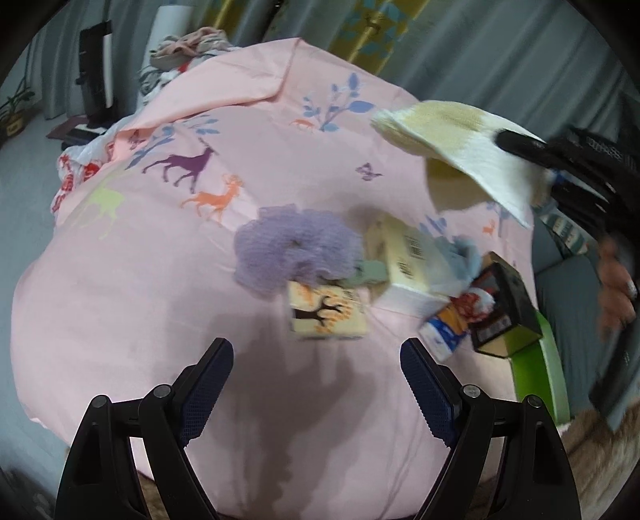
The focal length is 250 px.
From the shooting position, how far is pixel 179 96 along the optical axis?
363 mm

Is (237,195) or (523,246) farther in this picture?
(523,246)

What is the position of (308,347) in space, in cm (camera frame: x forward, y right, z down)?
(20.8, -0.7, 6.5)

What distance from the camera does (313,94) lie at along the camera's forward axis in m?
0.479

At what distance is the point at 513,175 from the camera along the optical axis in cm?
11.1

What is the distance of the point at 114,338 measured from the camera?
0.440 ft

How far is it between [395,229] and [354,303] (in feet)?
0.392

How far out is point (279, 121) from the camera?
44.5cm

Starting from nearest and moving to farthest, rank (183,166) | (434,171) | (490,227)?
(434,171), (183,166), (490,227)

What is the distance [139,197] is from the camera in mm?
208

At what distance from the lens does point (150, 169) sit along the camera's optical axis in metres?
0.232

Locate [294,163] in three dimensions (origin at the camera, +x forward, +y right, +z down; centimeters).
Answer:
(37.0, -3.6, -17.9)

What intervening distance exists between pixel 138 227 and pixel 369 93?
0.578m

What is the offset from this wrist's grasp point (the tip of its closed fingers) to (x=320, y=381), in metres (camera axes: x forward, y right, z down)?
(0.063, 0.003, 0.057)

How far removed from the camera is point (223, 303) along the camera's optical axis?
7.72 inches

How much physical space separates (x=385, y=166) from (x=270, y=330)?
0.495m

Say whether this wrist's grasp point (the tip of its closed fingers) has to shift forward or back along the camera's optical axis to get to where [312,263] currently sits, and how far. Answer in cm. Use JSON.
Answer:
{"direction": "forward", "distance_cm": 7.6}

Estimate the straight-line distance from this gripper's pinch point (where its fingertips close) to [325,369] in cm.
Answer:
8.7

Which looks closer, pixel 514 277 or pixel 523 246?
pixel 514 277

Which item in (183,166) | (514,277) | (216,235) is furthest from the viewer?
(514,277)

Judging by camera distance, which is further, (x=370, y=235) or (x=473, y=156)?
(x=370, y=235)

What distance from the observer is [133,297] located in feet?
0.521

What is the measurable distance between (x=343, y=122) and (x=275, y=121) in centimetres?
17.6

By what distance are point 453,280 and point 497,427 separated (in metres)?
0.243

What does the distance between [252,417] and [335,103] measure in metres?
0.622

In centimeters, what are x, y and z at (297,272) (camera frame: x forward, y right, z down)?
(20.2, -1.6, -0.1)

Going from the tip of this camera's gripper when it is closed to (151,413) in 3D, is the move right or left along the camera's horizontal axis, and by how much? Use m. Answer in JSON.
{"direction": "left", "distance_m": 0.051}
